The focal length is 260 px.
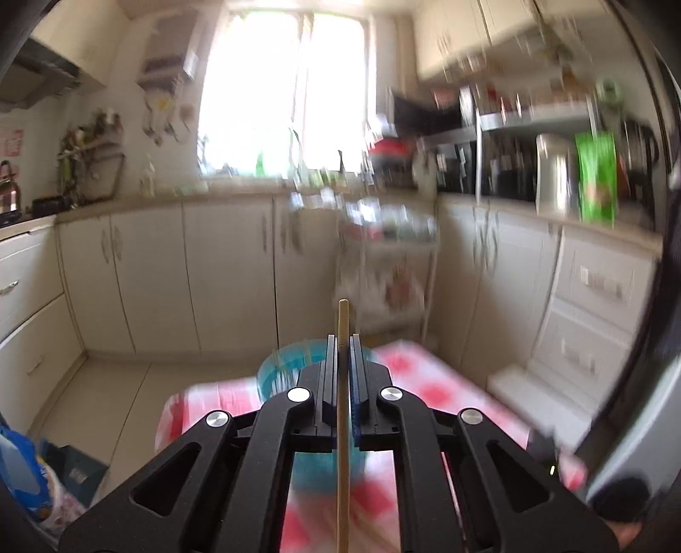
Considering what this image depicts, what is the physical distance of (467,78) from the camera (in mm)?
1098

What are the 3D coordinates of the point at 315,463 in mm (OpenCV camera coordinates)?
(-23, 183, 210)

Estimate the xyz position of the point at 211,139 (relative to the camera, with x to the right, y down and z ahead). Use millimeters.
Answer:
(-797, -856, 1334)

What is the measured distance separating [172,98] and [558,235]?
6.630ft

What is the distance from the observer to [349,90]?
1509mm

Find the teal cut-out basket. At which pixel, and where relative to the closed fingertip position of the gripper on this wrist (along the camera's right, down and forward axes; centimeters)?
[281, 374], offset (-6.3, 7.3, 13.9)

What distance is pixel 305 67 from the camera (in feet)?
4.50

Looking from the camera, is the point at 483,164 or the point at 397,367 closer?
the point at 397,367

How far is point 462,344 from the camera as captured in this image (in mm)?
1050

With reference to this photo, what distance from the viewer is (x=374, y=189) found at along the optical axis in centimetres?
116.0

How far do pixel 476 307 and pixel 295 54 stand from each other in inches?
75.57

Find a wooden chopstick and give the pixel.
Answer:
(342, 314)

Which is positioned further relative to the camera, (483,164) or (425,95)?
(425,95)

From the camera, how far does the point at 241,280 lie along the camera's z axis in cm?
103.8

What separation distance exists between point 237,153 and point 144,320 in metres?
1.10

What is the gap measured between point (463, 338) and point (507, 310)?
0.28 meters

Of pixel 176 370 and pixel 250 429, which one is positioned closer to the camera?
pixel 250 429

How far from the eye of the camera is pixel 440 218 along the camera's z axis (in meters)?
1.17

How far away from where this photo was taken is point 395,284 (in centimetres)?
109.6
